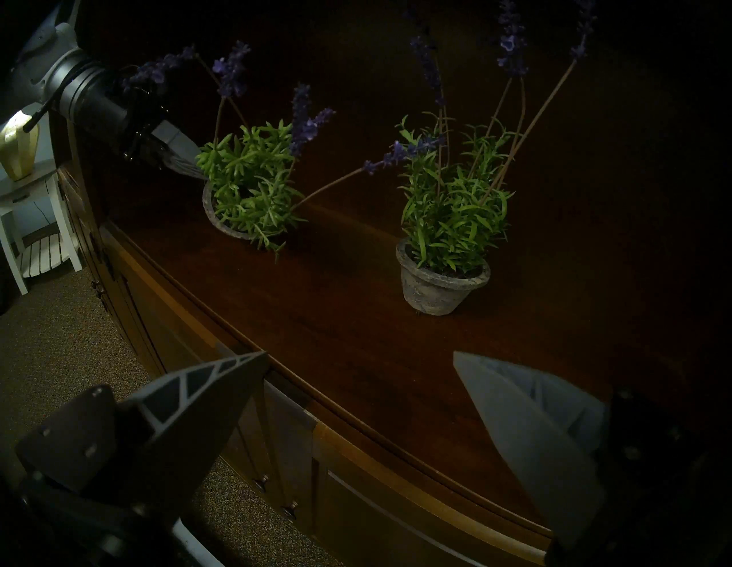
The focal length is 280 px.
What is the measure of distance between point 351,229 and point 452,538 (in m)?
0.397

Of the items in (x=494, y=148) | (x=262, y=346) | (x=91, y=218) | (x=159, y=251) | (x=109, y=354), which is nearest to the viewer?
(x=494, y=148)

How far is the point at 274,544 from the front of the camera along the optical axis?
624mm

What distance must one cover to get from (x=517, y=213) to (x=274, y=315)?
309mm

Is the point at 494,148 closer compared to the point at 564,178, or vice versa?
the point at 494,148

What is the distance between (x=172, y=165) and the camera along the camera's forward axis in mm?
296

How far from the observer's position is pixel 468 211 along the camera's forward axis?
212 millimetres

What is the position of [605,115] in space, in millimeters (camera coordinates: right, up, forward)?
(252, 172, 229)

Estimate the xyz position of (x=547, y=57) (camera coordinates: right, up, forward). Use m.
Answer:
(0.194, 0.233, 0.233)

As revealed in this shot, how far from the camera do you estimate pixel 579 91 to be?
0.232 metres

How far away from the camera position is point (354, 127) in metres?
0.399

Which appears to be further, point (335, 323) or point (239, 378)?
point (335, 323)

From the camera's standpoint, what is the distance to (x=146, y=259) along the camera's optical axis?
1.061 ft

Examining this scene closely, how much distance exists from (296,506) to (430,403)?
35.5cm

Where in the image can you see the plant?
(246, 178)

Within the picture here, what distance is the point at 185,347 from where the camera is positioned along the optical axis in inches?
12.16

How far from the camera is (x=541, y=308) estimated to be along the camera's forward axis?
13.26 inches

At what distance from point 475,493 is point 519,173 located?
325 mm
